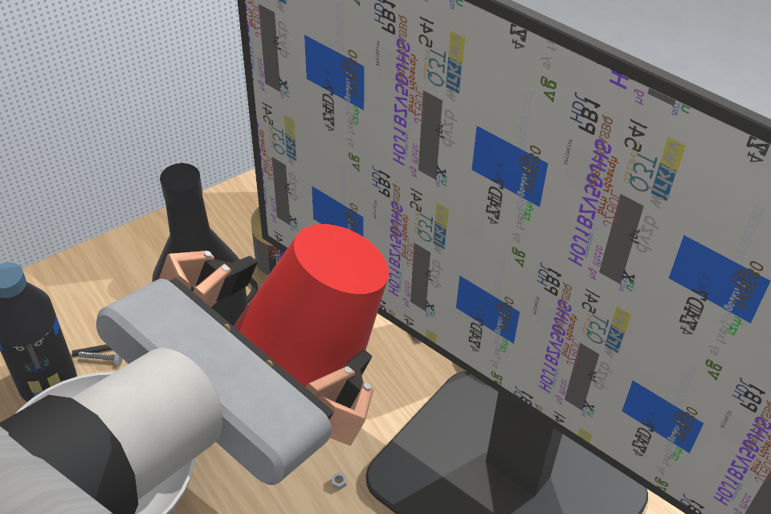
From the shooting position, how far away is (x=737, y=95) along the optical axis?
7.623 ft

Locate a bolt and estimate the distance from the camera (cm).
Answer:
(102, 356), 101.6 cm

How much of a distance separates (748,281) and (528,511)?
1.294 ft

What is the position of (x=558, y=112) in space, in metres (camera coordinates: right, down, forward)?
(0.103, -0.087, 0.609)

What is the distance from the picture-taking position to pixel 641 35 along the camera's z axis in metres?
2.46

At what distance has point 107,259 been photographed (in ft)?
3.65

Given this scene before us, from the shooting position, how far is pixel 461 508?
91.3 cm

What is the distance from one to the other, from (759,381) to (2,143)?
99.8cm

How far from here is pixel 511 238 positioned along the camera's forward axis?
709mm

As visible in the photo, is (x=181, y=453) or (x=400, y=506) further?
(x=400, y=506)

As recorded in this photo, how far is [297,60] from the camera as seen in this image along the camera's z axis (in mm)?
748

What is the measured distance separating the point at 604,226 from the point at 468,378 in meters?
0.39

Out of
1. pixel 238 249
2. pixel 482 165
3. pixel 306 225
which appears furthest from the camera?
pixel 238 249

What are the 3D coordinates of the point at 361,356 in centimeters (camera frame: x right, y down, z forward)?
(-1.5, 6.1, 62.4)

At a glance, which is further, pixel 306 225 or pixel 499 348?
pixel 306 225

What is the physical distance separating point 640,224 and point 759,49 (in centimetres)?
201.9

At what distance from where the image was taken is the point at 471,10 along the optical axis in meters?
0.61

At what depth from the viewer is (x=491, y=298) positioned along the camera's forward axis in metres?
0.77

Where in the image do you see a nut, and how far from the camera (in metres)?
(337, 477), 0.939 metres
